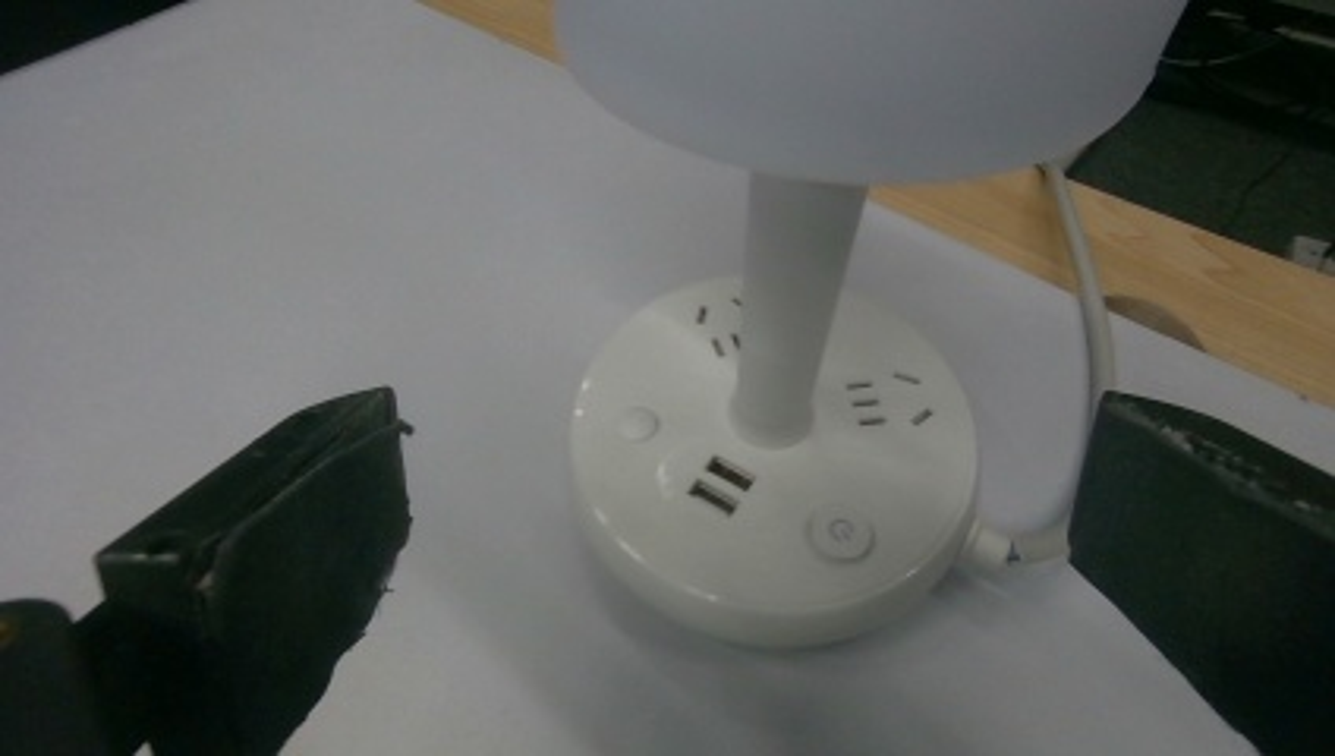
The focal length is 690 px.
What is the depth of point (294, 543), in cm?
6.5
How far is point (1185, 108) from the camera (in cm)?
148.6
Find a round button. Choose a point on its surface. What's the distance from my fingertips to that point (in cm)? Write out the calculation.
Where the fingertips would meet: pixel (720, 417), depth ≈ 11.2 cm
Round button: pixel (842, 530), depth ≈ 17.3 cm
Ahead = object depth - fingertip depth = 17.3 - 11.2 = 6.1 cm
Right of the fingertips ≈ 3.6 cm
Down from the fingertips ≈ 3.2 cm
Distance = √(ahead² + right² + down²) = √(6.1² + 3.6² + 3.2²) = 7.8 cm
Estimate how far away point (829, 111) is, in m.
0.077
